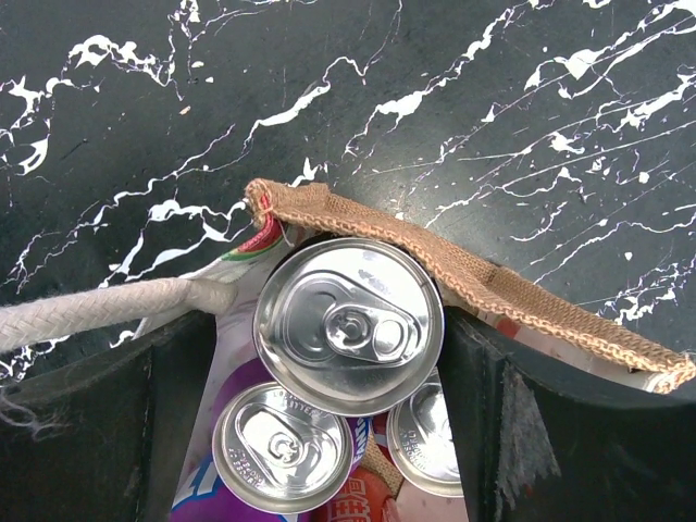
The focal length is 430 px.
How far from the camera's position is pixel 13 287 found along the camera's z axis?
27.7 cm

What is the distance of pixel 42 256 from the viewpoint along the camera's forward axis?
10.81 inches

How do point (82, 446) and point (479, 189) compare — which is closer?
point (82, 446)

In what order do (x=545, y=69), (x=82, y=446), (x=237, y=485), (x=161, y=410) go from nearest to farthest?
1. (x=82, y=446)
2. (x=161, y=410)
3. (x=237, y=485)
4. (x=545, y=69)

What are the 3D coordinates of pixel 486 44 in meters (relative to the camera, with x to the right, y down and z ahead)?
(0.083, -0.133, 0.256)

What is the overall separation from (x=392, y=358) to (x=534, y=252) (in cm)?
18.3

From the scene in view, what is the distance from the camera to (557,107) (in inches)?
10.17

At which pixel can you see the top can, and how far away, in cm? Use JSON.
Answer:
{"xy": [348, 326], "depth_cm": 12.0}

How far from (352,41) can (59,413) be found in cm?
25.2

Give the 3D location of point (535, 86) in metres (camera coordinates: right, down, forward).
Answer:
(0.113, -0.108, 0.257)

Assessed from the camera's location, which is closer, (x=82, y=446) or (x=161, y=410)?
(x=82, y=446)

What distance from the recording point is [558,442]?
67 mm

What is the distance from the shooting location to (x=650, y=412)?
47mm

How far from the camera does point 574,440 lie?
6.3 centimetres

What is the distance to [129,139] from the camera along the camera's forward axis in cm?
26.6

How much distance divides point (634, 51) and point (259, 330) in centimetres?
27.9

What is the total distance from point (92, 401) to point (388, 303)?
0.07 m

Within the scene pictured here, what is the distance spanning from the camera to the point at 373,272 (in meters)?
0.12
